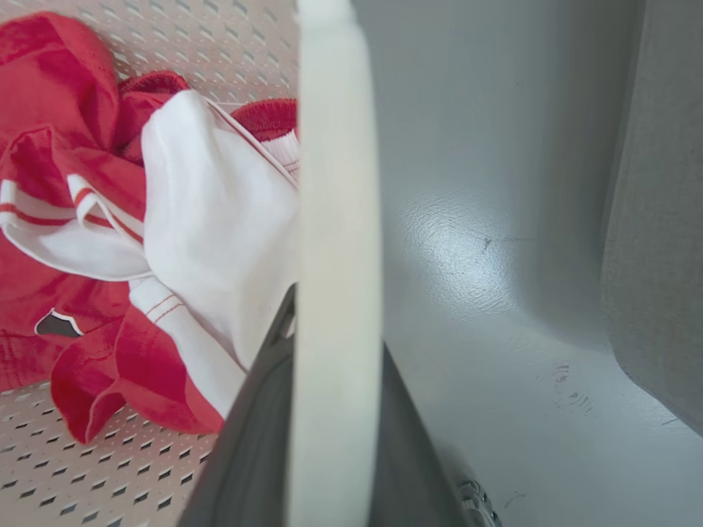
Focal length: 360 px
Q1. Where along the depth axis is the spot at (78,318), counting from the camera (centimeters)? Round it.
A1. 16 centimeters.

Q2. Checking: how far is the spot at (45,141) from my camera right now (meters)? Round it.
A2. 0.13 meters.

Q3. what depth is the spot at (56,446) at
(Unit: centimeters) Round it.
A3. 17 centimeters.

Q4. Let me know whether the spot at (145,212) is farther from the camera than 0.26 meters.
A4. Nope.

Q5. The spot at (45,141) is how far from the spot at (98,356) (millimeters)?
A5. 103 millimeters.

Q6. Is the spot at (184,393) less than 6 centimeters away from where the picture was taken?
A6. Nope.

